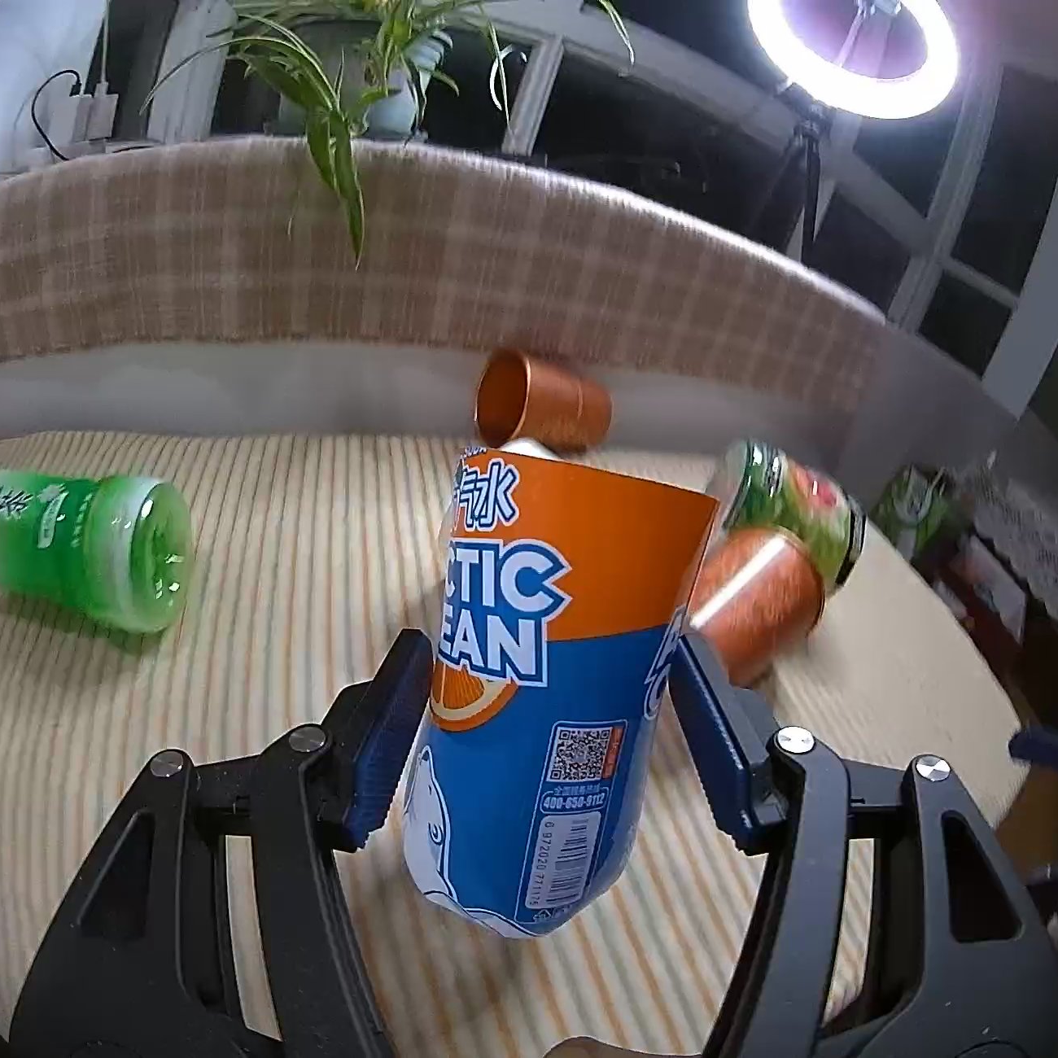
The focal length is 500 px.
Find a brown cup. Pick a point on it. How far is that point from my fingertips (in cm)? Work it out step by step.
Where the fingertips would meet: at (545, 646), depth ≈ 13.1 cm
Brown cup: at (583, 409), depth ≈ 35.2 cm
Ahead = object depth - fingertip depth = 35.2 - 13.1 = 22.1 cm
Right of the fingertips ≈ 2.6 cm
Down from the fingertips ≈ -11.0 cm
Straight-line distance = √(ahead² + right² + down²) = √(22.1² + 2.6² + (-11.0)²) = 24.8 cm
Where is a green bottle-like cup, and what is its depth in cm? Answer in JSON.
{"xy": [130, 548], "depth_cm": 13.7}
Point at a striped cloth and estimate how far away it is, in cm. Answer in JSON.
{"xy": [338, 582], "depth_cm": 22.7}
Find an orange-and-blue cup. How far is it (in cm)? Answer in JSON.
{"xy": [569, 567], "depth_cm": 8.8}
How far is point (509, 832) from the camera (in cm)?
8.8
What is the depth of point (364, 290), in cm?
28.2
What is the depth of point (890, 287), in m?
1.43
